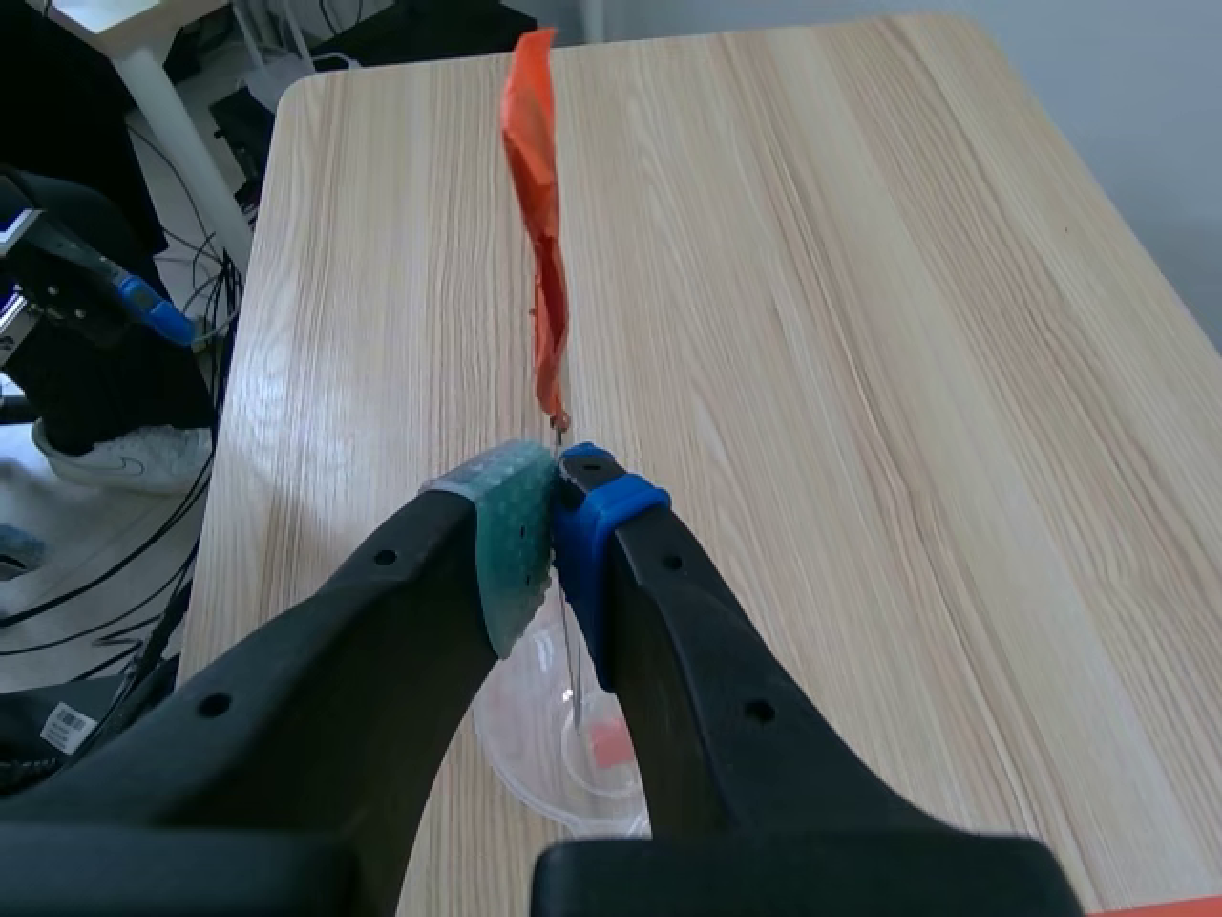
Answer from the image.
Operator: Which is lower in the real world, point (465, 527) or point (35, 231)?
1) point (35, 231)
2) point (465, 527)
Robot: 1
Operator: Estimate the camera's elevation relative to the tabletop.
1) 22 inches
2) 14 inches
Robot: 2
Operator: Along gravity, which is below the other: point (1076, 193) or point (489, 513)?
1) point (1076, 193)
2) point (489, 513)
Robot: 1
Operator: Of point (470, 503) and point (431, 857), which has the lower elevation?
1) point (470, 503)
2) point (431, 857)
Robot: 2
